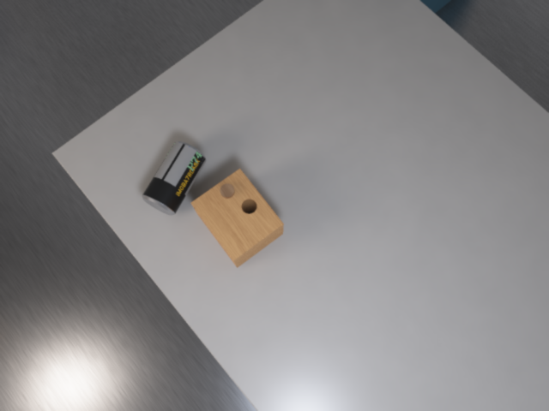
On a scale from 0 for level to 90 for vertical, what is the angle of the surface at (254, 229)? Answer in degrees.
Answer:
0
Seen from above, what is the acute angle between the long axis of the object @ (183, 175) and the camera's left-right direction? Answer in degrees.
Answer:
63
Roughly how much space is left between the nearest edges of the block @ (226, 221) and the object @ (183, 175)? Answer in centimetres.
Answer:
2.8
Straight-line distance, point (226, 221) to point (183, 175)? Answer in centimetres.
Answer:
12.0
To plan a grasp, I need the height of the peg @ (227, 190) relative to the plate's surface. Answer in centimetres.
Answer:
0.8
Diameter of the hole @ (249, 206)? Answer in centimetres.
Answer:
2.6
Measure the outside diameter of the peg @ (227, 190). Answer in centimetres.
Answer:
2.4
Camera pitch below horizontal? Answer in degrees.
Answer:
73
